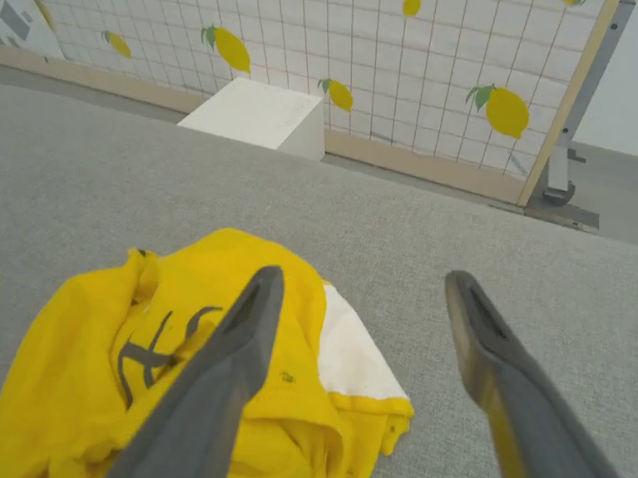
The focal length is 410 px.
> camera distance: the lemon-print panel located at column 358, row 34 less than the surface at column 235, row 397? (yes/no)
no
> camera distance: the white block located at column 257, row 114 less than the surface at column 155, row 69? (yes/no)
yes
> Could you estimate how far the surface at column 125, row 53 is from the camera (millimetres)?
1042
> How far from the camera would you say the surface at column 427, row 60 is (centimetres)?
72.1
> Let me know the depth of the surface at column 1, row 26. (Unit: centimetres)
117.0
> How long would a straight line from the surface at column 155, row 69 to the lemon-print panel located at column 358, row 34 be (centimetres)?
55.5
